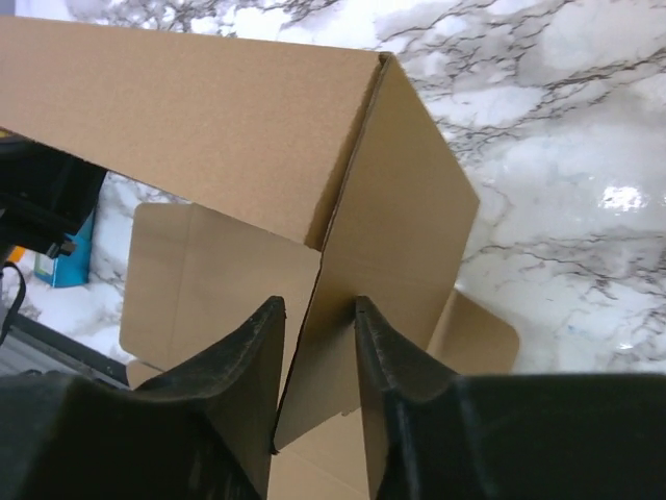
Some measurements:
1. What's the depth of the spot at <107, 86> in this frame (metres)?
That's 0.169 m.
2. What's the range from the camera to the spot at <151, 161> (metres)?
Maybe 0.147 m.
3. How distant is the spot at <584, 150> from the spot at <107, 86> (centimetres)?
That's roughly 25.7 cm.
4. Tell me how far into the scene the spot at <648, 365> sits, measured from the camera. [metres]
Depth: 0.231 m.
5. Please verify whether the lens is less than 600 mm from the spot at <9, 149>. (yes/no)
yes
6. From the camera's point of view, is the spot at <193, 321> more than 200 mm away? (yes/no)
yes
